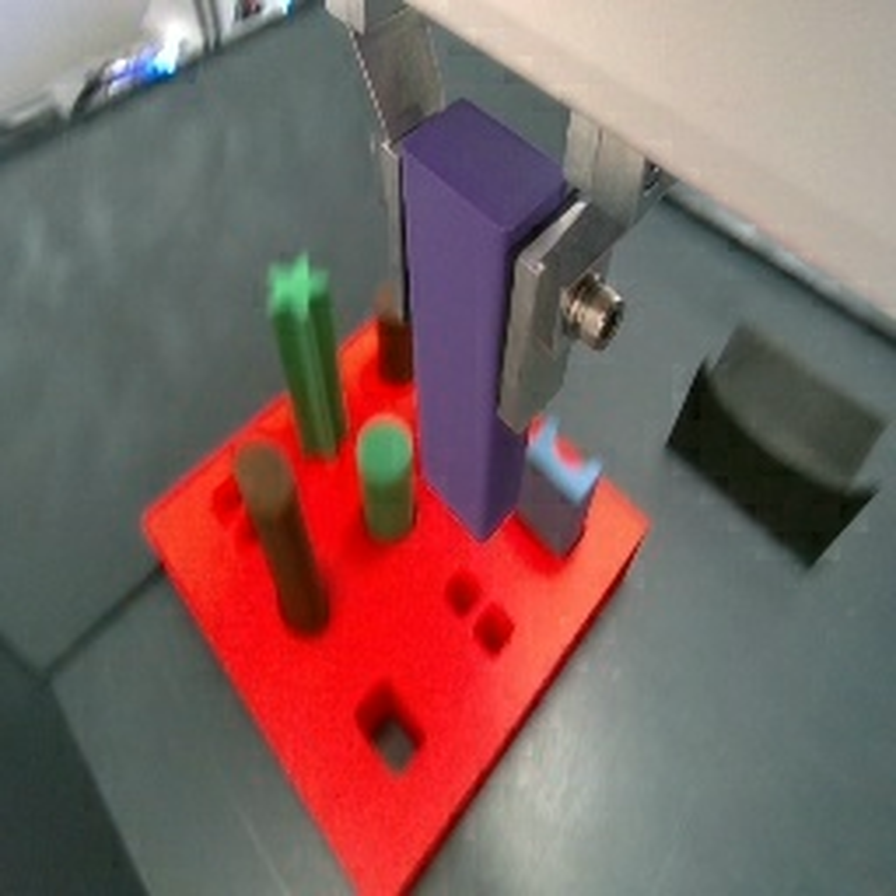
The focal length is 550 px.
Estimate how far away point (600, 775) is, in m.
0.330
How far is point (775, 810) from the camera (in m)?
0.322
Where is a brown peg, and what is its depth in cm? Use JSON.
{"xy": [264, 474], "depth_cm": 24.3}
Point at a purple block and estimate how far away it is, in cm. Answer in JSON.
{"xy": [474, 190], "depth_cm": 11.7}
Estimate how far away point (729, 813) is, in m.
0.321
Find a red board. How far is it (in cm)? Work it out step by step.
Position in the image: (446, 638)
Edges: (182, 481), (524, 713)
Size in the image = √((524 - 182)² + (713 - 481)²) = 413 px
True size ≈ 24.3 cm
Depth = focal length × true size / size in the image = 550 × 24.3 / 413 = 32.4 cm
